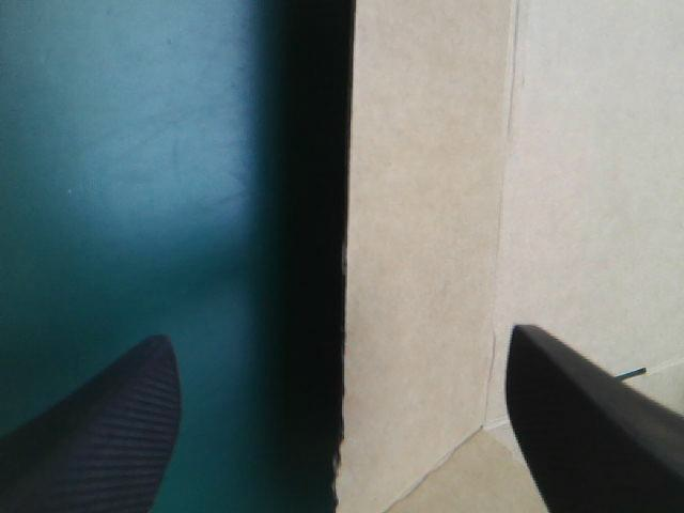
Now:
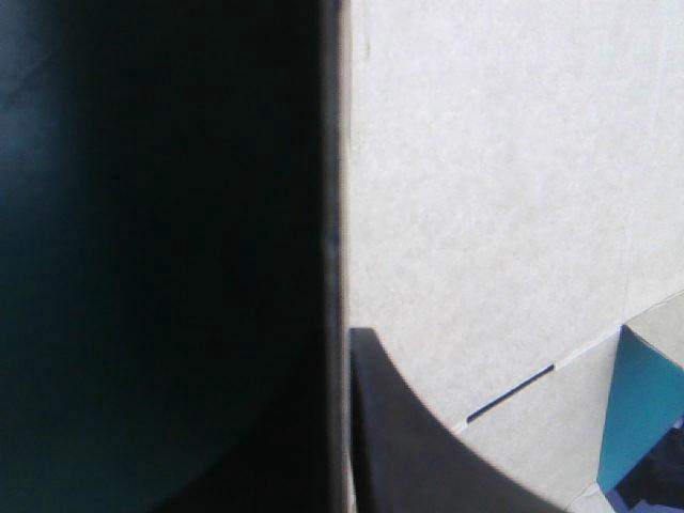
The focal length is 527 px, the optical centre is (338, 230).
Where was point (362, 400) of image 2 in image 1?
on the gripper
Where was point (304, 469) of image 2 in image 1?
on the gripper
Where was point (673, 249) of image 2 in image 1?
out of view
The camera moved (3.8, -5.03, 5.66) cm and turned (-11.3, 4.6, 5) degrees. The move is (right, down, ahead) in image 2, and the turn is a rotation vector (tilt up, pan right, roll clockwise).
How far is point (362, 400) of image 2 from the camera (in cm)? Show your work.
In image 1: it moves with the camera, so can't triangulate
Estimated depth ~ 8.6 cm
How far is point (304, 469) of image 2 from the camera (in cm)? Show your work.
In image 1: it moves with the camera, so can't triangulate
Estimated depth ~ 6.7 cm
